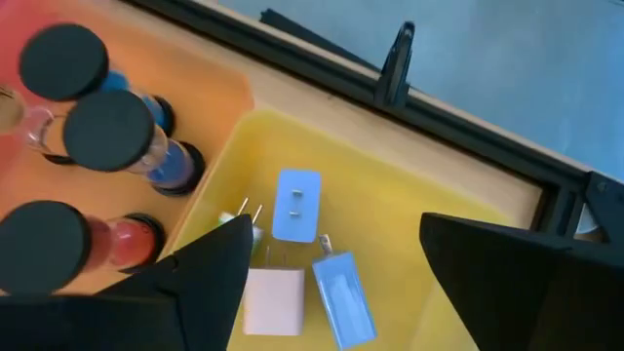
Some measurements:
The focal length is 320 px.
(1) left or right of the gripper, the yellow tray near (375, 198)? Format: JSON
Solution: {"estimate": "right"}
(2) Would a 7.3 in advance of the TCP along its approach vector fall short of the yellow tray near (375, 198)? Format: JSON
Solution: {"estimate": false}
